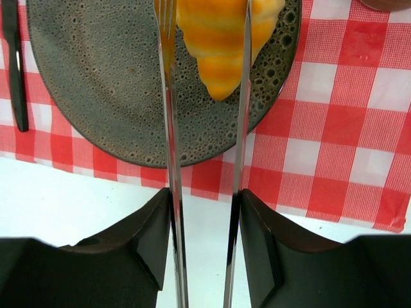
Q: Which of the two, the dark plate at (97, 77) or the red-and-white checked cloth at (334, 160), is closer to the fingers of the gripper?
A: the red-and-white checked cloth
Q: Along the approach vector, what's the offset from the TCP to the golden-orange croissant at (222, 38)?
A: roughly 8 cm
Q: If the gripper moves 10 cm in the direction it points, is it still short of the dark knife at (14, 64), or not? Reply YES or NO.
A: YES
